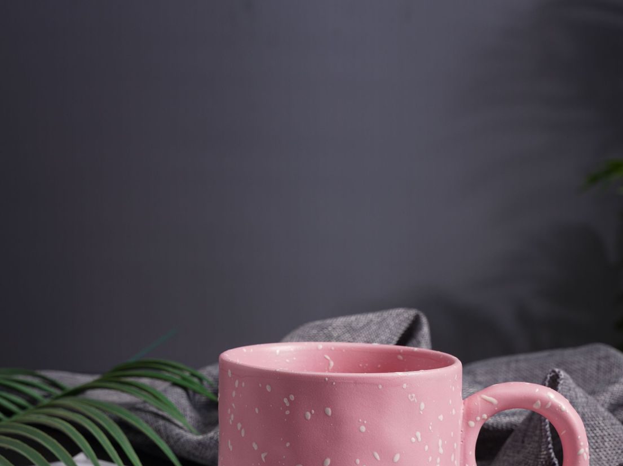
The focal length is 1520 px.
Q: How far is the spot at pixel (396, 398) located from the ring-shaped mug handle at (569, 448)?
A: ~82 mm
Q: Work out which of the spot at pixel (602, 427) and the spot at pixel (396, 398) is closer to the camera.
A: the spot at pixel (396, 398)
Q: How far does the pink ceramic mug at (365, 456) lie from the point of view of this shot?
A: ~524 mm
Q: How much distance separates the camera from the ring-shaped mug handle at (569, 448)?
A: ~570 mm
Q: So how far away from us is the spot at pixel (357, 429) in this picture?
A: ~522 mm
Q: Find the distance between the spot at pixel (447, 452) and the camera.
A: ~546 mm
